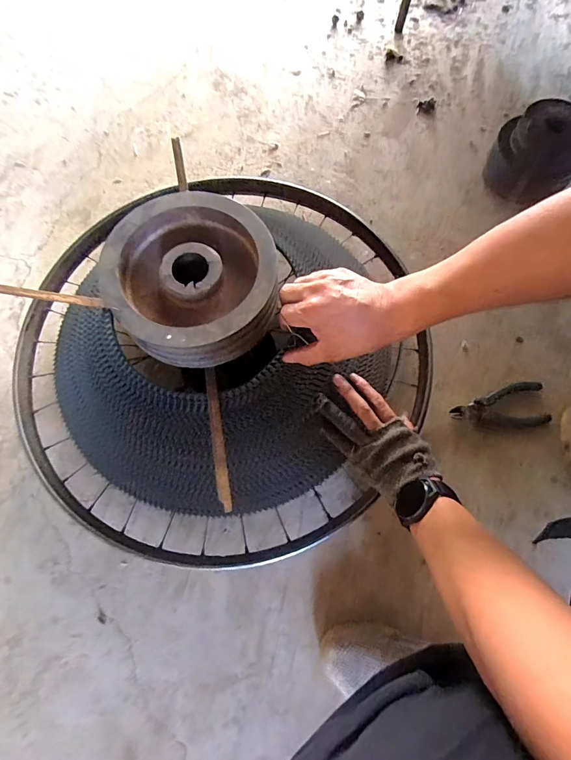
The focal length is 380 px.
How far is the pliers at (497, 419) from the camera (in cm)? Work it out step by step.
Edge pixels: (449, 413), (542, 390)
Physical span across the line of sight ~ 15.2 cm
Apparent span = sqrt((542 - 449)**2 + (413 - 390)**2) = 96 px
Distance = focal length * physical span / apparent span = 380 * 15.2 / 96 = 60.2 cm
